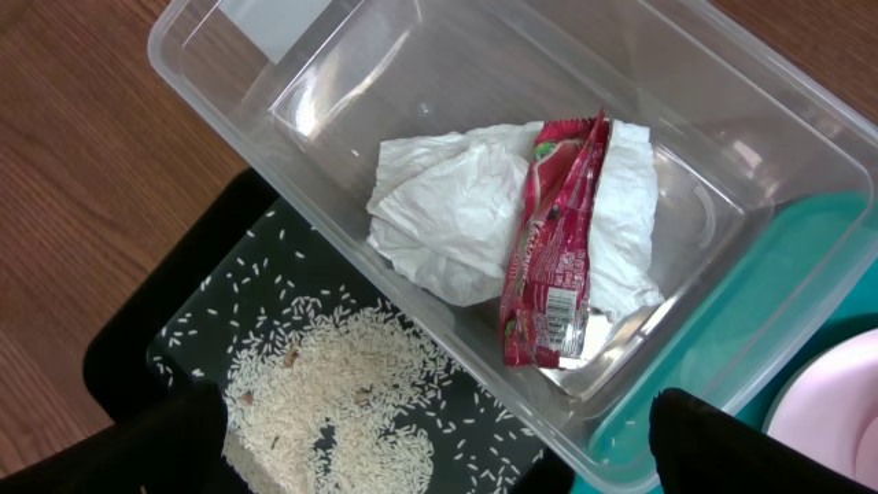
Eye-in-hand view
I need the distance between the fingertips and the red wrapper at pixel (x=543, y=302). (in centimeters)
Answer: 15.5 cm
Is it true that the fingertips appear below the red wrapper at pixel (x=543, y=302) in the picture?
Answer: yes
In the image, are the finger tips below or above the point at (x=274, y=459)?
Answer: above
